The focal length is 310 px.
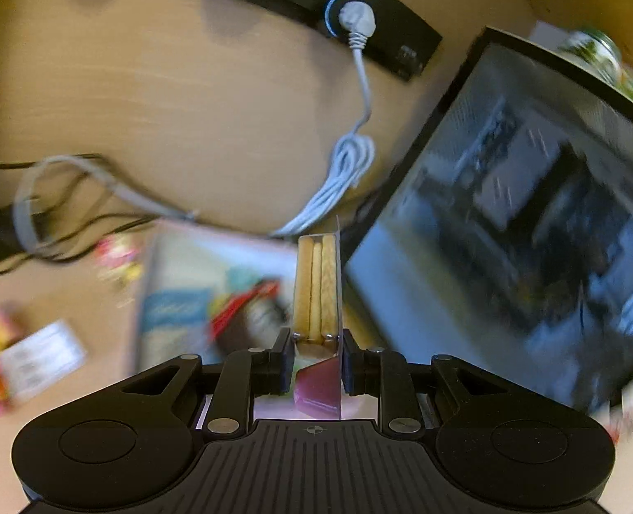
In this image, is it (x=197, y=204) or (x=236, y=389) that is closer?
(x=236, y=389)

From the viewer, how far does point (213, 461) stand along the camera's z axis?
48 millimetres

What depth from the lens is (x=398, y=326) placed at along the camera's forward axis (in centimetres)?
33.6

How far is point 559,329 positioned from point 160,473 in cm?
28.4

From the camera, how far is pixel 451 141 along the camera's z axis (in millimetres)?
288

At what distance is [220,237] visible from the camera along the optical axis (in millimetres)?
314

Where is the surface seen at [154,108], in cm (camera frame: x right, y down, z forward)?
(-16.1, -14.8, 25.1)

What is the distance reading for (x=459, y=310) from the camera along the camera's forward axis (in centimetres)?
27.8

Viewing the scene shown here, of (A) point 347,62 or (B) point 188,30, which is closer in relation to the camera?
(B) point 188,30

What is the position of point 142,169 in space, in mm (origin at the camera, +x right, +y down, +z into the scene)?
(-190, -96, 290)

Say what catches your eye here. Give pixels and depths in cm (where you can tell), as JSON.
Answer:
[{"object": "black power strip", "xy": [379, 35]}, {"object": "open pink box", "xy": [148, 278], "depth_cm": 24.2}, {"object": "coiled white cable", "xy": [346, 163]}]

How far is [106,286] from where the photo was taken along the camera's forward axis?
0.860 ft

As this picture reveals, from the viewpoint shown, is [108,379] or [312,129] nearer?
[108,379]

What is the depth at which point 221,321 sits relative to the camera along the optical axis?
0.24 meters

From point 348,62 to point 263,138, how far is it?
13.1 centimetres

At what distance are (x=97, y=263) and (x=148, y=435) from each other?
0.30m

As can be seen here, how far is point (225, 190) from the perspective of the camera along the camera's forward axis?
35.7cm

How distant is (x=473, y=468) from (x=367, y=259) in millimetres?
337
